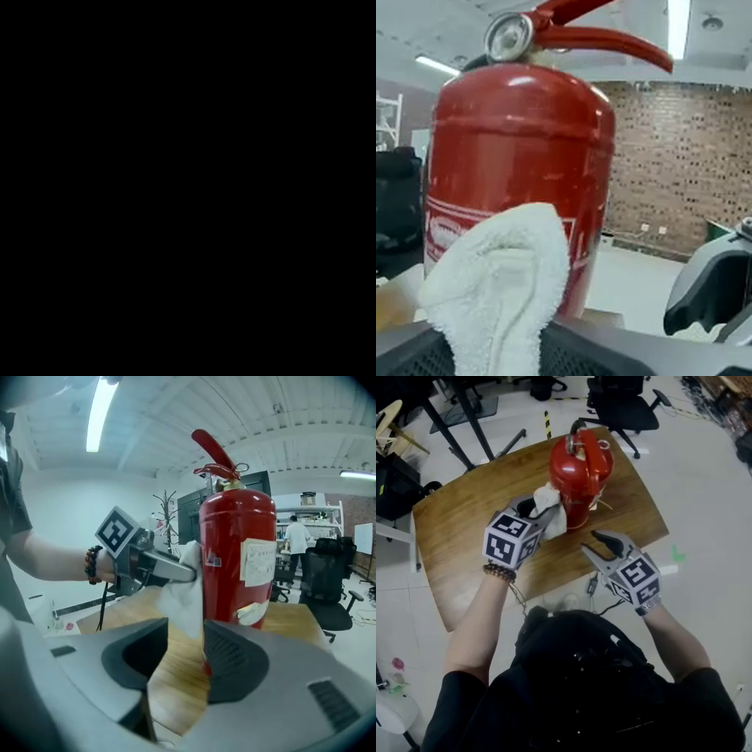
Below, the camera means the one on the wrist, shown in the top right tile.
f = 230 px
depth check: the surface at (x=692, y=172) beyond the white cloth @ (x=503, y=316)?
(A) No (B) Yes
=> B
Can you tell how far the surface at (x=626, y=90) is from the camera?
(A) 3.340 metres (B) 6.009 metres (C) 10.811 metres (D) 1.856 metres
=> A
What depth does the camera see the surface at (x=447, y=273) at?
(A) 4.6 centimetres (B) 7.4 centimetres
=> B
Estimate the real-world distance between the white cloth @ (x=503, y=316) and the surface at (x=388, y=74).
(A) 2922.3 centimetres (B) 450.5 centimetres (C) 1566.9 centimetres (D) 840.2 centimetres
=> B
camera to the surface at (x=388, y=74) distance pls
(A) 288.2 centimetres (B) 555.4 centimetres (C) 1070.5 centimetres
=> A
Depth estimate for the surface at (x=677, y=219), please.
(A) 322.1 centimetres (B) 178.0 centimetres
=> A
